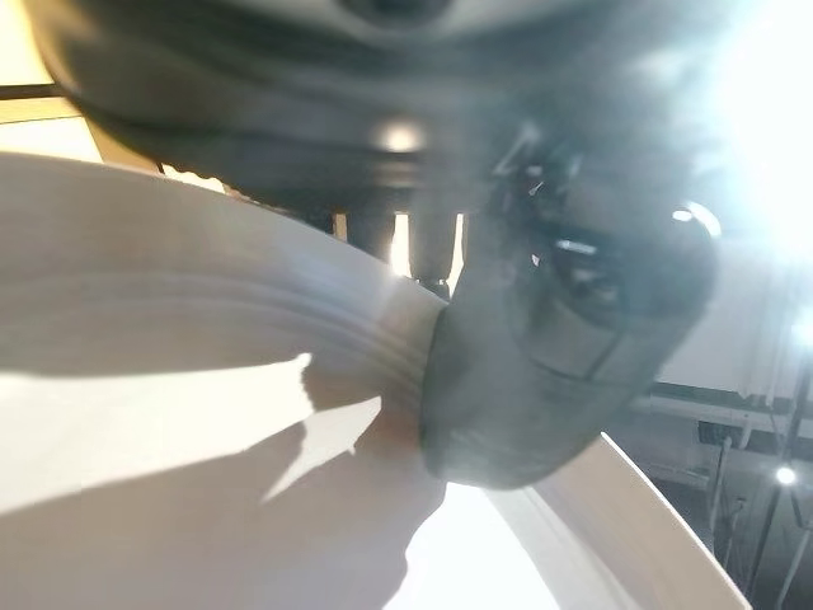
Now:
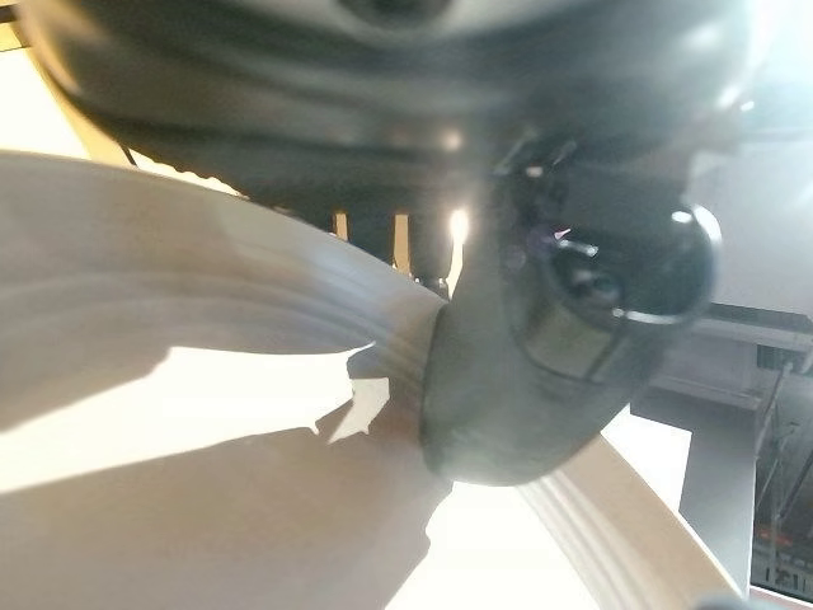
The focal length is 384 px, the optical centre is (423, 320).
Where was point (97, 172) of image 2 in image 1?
moved
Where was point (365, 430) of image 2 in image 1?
moved
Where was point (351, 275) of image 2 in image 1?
moved
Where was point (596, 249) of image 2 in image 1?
on the gripper
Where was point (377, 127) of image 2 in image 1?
moved
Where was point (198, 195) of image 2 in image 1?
moved
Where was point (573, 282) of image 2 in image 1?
on the gripper
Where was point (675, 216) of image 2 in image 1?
on the gripper
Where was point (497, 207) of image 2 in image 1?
on the gripper
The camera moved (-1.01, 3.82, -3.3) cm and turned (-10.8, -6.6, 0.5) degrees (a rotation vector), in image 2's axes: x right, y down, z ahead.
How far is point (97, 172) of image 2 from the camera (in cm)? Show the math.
Same point in image 1: it moved, so can't triangulate
Estimated depth ≈ 6.5 cm
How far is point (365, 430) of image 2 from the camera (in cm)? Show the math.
Same point in image 1: it moved, so can't triangulate
Estimated depth ≈ 8.8 cm
